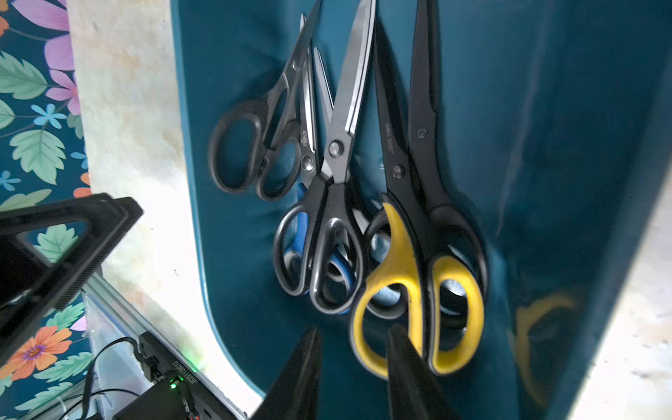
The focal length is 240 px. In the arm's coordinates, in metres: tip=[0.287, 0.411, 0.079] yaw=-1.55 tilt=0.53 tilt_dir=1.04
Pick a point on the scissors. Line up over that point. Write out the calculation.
Scissors: pixel (253, 110)
Going straight down, the gripper lands at: (359, 317)
Error right in the picture ≈ -0.064 m
Error up in the picture ≈ 0.090 m
Picture right, in the arm's axes = (cos(yaw), sin(yaw)) = (cos(-1.55), sin(-1.55)) = (0.021, -1.000)
Picture up, in the arm's axes = (-sin(yaw), cos(yaw)) = (1.000, 0.021)
Move = error right * picture right + error up * picture up = -0.064 * (0.021, -1.000) + 0.090 * (1.000, 0.021) = (0.089, 0.066) m
New position = tip + move = (0.287, 0.411) + (0.089, 0.066) = (0.376, 0.477) m
Length of the move = sqrt(0.089^2 + 0.066^2) = 0.111 m
Lined up to begin with (within 0.02 m)? 0.111 >= 0.02, so no
